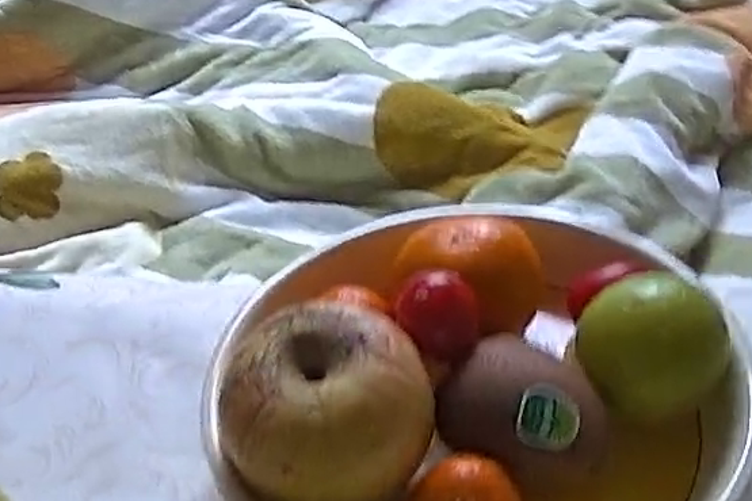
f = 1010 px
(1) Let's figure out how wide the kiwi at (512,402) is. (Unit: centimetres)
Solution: I'd say 4.0 centimetres.
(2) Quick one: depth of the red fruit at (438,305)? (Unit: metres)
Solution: 0.346 metres or so.
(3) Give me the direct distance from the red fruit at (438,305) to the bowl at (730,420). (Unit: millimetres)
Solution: Close to 111 millimetres.
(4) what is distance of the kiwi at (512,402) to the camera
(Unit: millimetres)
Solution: I'd estimate 333 millimetres.
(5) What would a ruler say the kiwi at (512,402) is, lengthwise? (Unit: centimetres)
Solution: Best guess, 5.7 centimetres.
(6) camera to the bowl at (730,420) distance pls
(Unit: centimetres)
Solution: Its depth is about 35.2 centimetres.
